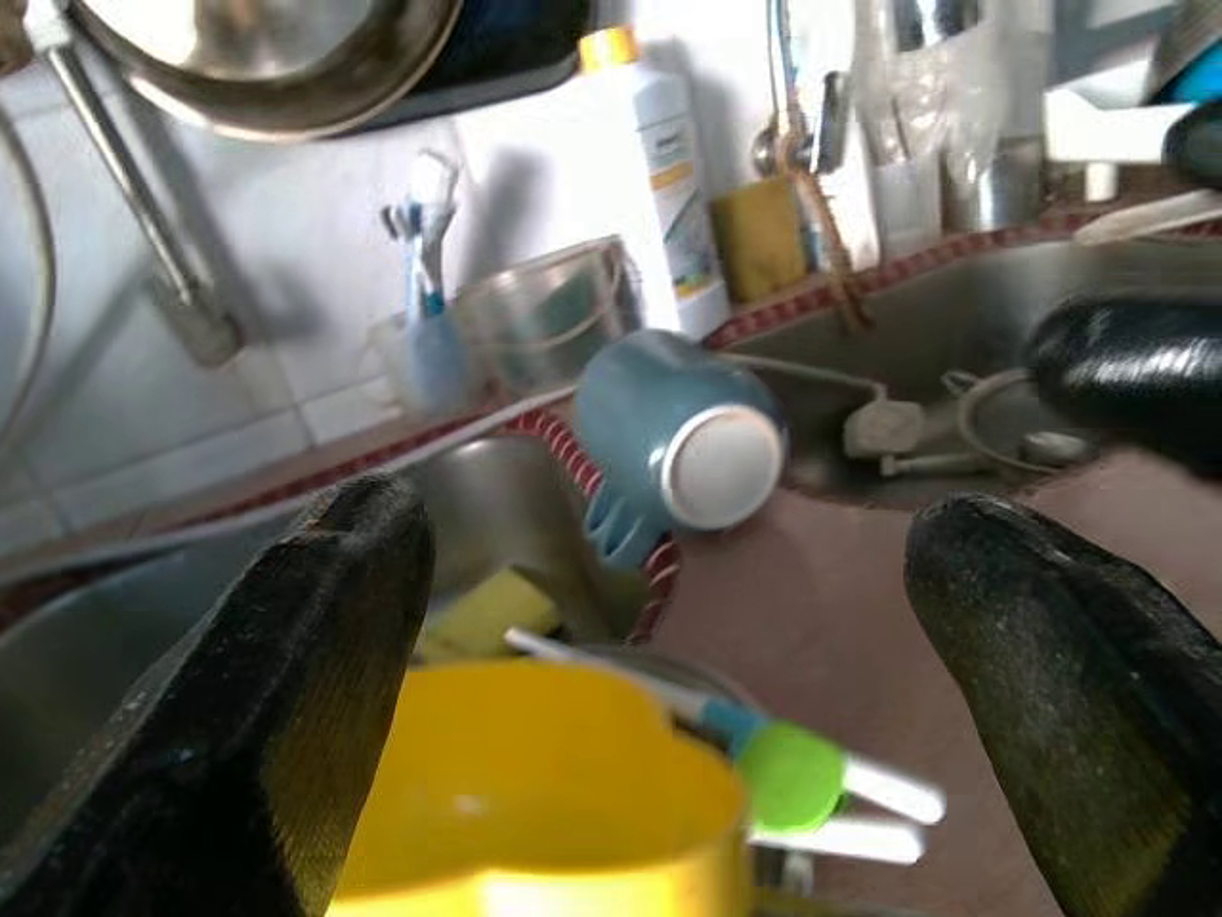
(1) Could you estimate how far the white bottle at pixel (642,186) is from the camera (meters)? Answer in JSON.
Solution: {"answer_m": 0.535}
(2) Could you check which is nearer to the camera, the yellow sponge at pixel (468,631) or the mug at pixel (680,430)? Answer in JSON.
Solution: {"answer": "mug"}
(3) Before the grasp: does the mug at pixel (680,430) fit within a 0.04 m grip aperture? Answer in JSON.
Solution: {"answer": false}
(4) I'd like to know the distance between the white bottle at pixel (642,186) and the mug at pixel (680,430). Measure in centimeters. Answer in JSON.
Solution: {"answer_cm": 28.7}
